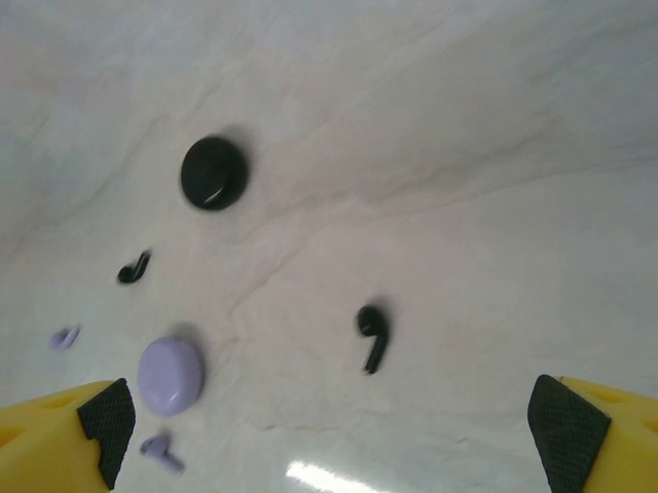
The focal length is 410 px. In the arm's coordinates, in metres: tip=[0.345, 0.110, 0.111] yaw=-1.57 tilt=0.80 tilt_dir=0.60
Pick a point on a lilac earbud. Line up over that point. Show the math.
Lilac earbud: at (156, 446)
Spot straight below the gripper: (445, 359)
Offset right in the picture ≈ -0.190 m
Offset up in the picture ≈ -0.063 m
Picture right, in the arm's axes = (cos(yaw), sin(yaw)) = (cos(-1.57), sin(-1.57)) = (0.001, -1.000)
Picture up, in the arm's axes = (-sin(yaw), cos(yaw)) = (1.000, 0.001)
Move = offset right * picture right + offset up * picture up = -0.190 * (0.001, -1.000) + (-0.063) * (1.000, 0.001) = (-0.063, 0.190) m
New position = tip + move = (0.345, 0.110) + (-0.063, 0.190) = (0.282, 0.300) m
Distance to move = sqrt((-0.063)^2 + 0.190^2) = 0.200 m
Already lined up (within 0.02 m)? 0.200 >= 0.02, so no
